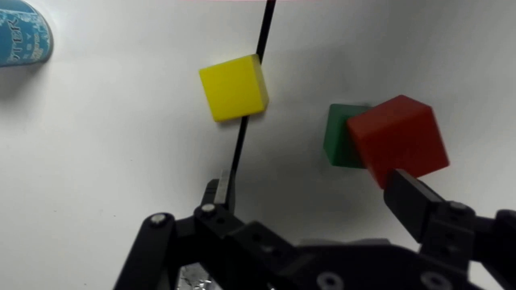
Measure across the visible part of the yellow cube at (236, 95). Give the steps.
Actual size ≈ 4.9 cm
Endpoints: (228, 61), (242, 116)
Apparent size = √((242 − 228)² + (116 − 61)²) = 57 px
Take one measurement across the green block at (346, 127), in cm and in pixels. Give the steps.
Actual size ≈ 6.1 cm
Endpoints: (343, 166), (349, 105)
Apparent size = √((349 − 343)² + (166 − 105)²) = 61 px
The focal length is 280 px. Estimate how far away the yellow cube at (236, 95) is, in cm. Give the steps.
Depth = focal length × actual size / apparent size = 280 × 4.9 / 57 = 24.1 cm
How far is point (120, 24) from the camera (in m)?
0.280
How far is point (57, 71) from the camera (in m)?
0.304
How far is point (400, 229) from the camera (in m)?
0.333
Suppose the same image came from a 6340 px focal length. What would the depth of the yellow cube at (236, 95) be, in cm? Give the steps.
Depth = focal length × actual size / apparent size = 6340 × 4.9 / 57 = 545.0 cm
